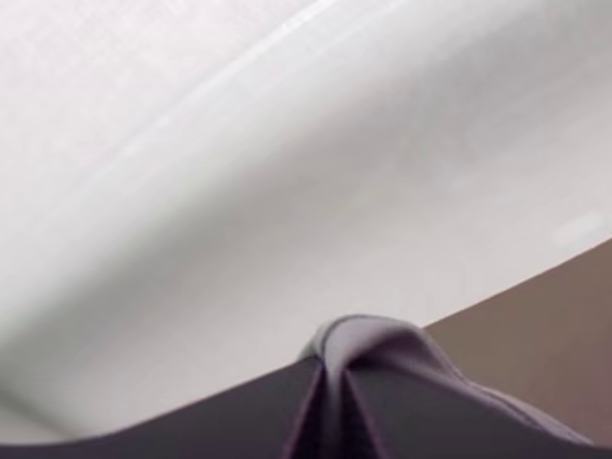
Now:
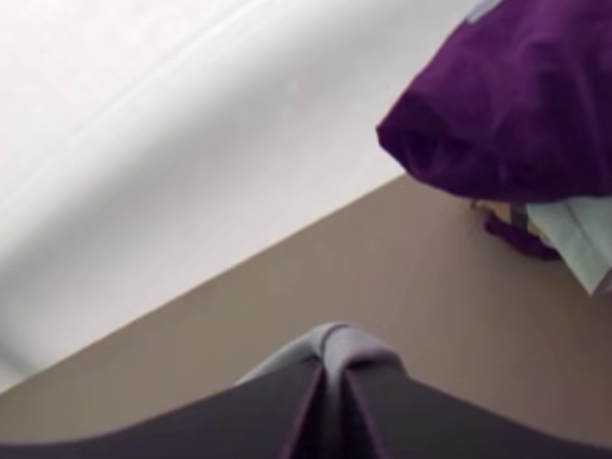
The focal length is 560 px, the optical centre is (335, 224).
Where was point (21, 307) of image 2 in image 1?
[55, 376]
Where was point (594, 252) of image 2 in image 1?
out of view
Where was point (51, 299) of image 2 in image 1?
[93, 367]
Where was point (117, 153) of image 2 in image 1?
[175, 195]
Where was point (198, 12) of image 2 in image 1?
out of view
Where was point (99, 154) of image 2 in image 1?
[149, 197]
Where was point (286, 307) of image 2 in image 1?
hidden
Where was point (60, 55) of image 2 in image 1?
[81, 56]
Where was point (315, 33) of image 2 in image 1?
[484, 20]
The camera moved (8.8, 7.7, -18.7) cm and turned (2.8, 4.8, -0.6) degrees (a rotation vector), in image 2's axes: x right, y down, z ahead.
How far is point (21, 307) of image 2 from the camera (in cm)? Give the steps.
Match in image 1: (55, 376)
Lens distortion: too large to triangulate
Depth by eye: about 72.6 cm
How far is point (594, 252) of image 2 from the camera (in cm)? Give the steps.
Match in image 1: out of view, so can't triangulate
Depth by eye: about 29.3 cm
